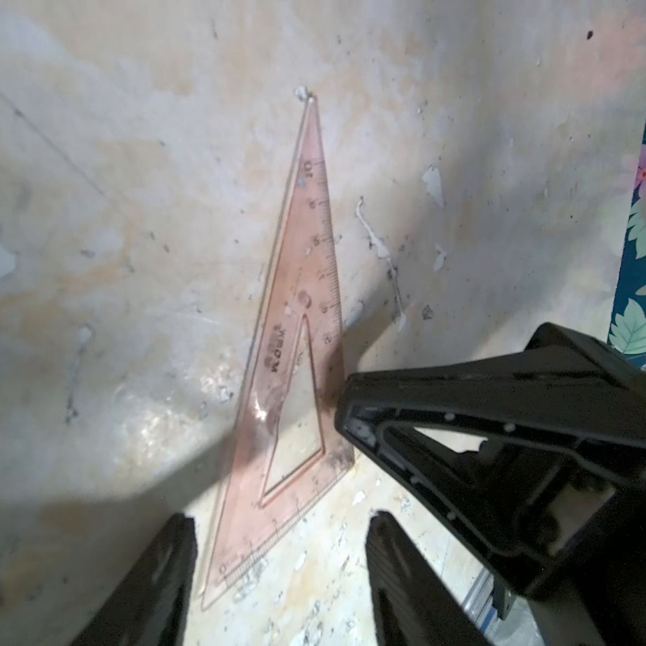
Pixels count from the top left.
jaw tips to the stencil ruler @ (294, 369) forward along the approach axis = 0.034 m
